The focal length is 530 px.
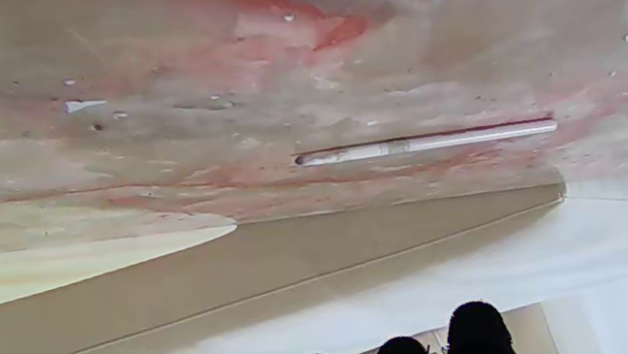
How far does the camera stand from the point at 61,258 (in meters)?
0.498

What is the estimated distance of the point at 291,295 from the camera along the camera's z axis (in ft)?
1.663

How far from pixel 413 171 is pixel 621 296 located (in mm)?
342

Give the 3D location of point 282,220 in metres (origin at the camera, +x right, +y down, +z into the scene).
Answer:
(-0.029, 0.044, 0.537)

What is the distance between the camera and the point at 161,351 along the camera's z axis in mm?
476

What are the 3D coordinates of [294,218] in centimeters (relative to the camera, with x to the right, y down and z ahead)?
(-1.8, 4.2, 53.9)

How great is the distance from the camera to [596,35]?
0.204 metres

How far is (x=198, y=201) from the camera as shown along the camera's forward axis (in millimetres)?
400

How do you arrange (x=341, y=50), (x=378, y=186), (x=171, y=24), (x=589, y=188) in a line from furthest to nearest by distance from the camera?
(x=589, y=188) → (x=378, y=186) → (x=341, y=50) → (x=171, y=24)

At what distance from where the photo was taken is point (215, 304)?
499mm

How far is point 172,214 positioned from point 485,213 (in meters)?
0.324

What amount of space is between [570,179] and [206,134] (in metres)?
0.453

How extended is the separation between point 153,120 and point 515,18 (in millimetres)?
154

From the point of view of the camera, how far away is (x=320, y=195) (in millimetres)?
448

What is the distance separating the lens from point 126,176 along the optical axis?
1.038 feet

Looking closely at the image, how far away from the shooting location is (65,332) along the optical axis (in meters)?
0.483

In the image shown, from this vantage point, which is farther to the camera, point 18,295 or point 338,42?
point 18,295

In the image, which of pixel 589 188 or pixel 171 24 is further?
pixel 589 188

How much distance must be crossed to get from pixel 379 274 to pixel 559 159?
205 mm

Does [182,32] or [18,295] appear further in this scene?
[18,295]

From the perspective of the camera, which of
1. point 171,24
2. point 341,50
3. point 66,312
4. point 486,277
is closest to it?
point 171,24

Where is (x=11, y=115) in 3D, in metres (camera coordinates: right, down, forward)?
(-0.113, -0.022, 0.222)

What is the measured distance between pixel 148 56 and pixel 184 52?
0.037 ft
